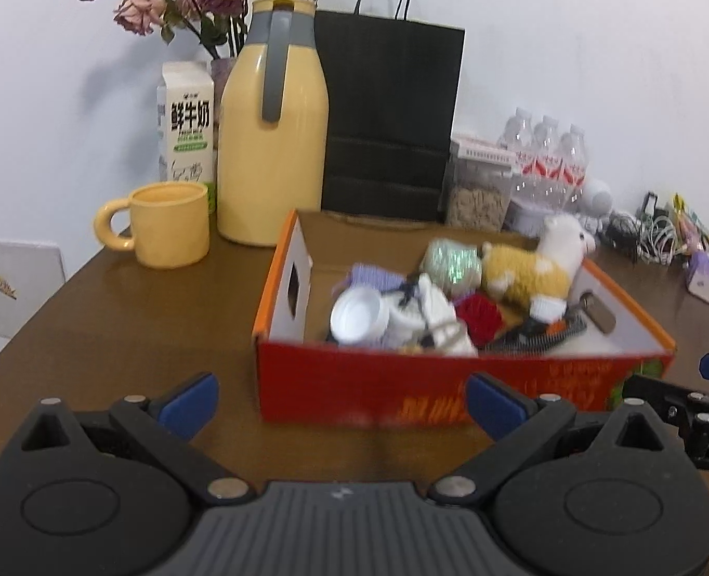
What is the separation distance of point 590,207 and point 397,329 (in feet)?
2.085

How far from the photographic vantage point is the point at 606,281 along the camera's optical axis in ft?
1.129

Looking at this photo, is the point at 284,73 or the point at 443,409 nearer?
the point at 443,409

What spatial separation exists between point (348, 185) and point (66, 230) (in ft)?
2.182

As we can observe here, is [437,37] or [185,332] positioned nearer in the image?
[185,332]

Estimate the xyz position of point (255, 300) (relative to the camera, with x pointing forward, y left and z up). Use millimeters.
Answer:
(368, 95, -12)

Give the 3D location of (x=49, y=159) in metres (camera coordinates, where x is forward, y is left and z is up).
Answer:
(0.627, 0.672, 0.280)

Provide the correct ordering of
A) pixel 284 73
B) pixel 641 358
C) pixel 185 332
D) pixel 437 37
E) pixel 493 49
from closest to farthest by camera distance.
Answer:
pixel 641 358 → pixel 185 332 → pixel 284 73 → pixel 437 37 → pixel 493 49

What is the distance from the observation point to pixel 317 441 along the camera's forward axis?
0.764 feet

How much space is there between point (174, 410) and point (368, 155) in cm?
53.1

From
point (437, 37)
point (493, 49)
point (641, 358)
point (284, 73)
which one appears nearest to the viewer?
point (641, 358)

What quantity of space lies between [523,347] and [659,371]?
131 mm

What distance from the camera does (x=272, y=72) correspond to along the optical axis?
1.138 feet

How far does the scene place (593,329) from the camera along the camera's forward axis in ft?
1.138

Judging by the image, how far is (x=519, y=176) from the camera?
2.140ft

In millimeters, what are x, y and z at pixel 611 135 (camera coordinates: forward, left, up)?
(657, -557, 322)

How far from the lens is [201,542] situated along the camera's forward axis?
0.044 meters

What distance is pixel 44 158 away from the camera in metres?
0.623

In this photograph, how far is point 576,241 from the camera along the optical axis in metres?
0.371

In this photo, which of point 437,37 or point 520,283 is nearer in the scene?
point 520,283

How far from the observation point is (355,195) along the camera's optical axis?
0.596m

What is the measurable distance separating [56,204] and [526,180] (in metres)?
0.998

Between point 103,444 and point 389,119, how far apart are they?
0.566m
